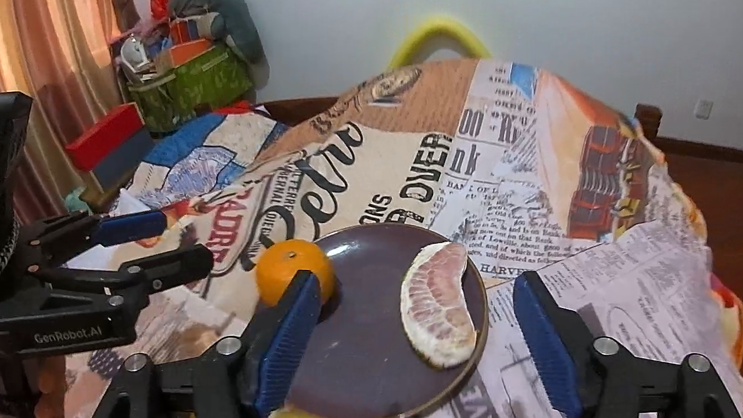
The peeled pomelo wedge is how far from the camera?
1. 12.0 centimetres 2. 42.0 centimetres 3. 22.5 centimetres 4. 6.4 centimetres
3.
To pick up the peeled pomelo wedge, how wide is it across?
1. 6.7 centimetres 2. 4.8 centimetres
2.
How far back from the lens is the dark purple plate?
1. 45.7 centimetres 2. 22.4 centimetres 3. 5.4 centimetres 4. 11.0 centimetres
2.
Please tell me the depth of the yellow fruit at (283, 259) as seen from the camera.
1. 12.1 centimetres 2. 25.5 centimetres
2.
